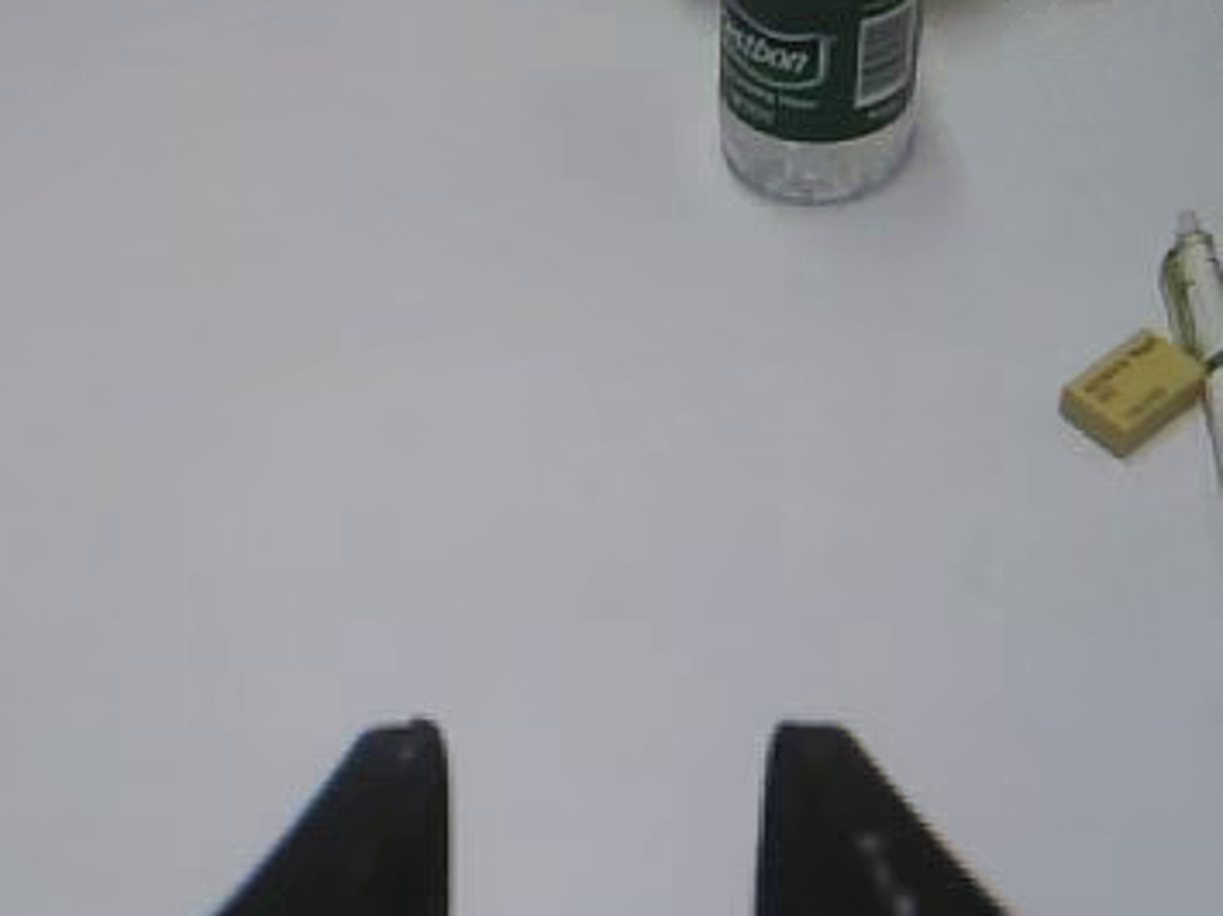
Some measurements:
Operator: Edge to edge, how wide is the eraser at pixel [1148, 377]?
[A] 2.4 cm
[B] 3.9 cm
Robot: A
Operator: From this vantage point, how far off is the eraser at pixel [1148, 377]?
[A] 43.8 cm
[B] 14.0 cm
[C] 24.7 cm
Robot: A
